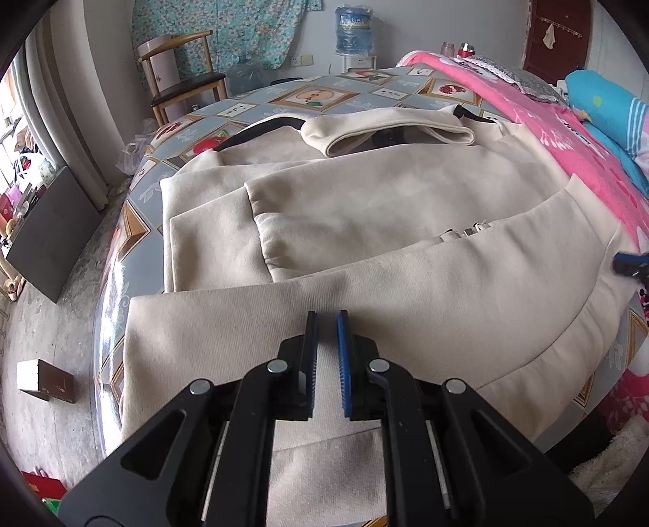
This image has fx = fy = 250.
> How far off is pixel x=311, y=379 from whoever took this picture?
About 8.0 cm.
> Locate the large beige hooded jacket and estimate the distance from the camera (cm). It may not be in the frame, in which case answer 'NOT_FOUND'.
x=365, y=211, 18.8 cm
> Camera distance of pixel x=315, y=340?
About 10.3 cm.
